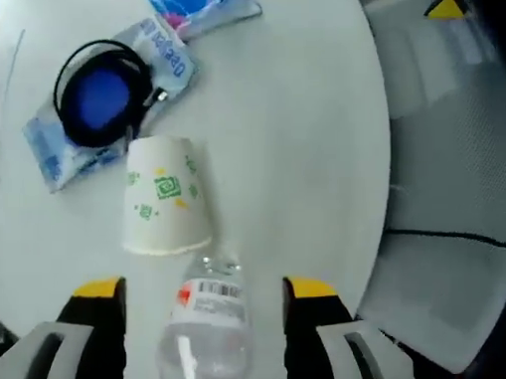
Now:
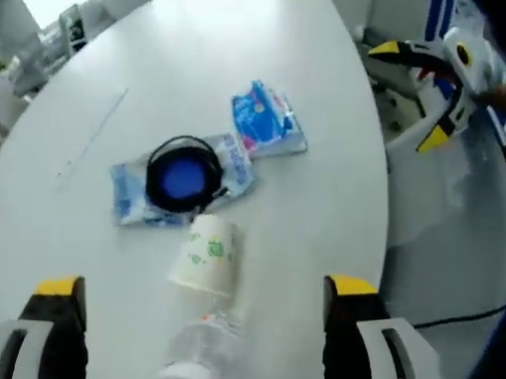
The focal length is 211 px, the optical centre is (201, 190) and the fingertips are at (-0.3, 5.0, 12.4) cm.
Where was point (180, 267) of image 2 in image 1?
[131, 227]
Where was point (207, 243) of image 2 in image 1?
[153, 182]
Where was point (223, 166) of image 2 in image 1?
[148, 62]
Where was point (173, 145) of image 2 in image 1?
[78, 62]
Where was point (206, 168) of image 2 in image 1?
[126, 73]
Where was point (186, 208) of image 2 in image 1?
[117, 134]
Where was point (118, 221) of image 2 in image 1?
[54, 186]
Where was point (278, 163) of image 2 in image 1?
[223, 37]
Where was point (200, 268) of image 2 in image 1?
[155, 223]
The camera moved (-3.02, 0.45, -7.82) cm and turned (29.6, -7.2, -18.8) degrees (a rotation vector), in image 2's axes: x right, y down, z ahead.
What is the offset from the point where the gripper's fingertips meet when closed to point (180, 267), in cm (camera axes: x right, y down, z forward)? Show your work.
Match in image 1: (131, 227)
Lens distortion: small
With the camera's turn undone = (131, 227) rotated by (-29.6, 7.2, 18.8) degrees = (117, 328)
Disparity in x = 117 - 180 = -63 px
Pixels from centre = 117 - 201 = -84 px
Depth = (focal length * move right - pixels from centre * move ahead) / disparity = (211 * (-3.02) - (-84) * (-7.82)) / (-63) = (-637.22 - 656.88) / (-63) = -1294.1 / (-63) = 20.5 cm
Right of the camera ~ -2.2 cm
Down from the camera ~ 7.8 cm
From the fingertips = (right, down, depth) - fingertips = (-2.2, 7.8, 20.5) - (-0.3, 5.0, 12.4) = (-1.9, 2.8, 8.1) cm
Between the fingers? no
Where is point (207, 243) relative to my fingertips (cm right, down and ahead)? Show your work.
Match in image 1: (153, 182)
Lens distortion: small
With the camera's turn undone = (153, 182) rotated by (-29.6, 7.2, 18.8) degrees = (163, 283)
Disparity in x = 163 - 207 = -44 px
Pixels from centre = 163 - 201 = -38 px
Depth = (focal length * move right - pixels from centre * move ahead) / disparity = (211 * (-3.02) - (-38) * (-7.82)) / (-44) = (-637.22 - 297.16) / (-44) = -934.38 / (-44) = 21.2 cm
Right of the camera = (x - centre x) * depth / focal length = (207 - 201) * 21.2 / 211 = 0.6 cm
Down from the camera = (y - centre y) * depth / focal length = (243 - 190) * 21.2 / 211 = 5.3 cm
From the fingertips = (right, down, depth) - fingertips = (0.6, 5.3, 21.2) - (-0.3, 5.0, 12.4) = (0.9, 0.3, 8.8) cm
Between the fingers? no
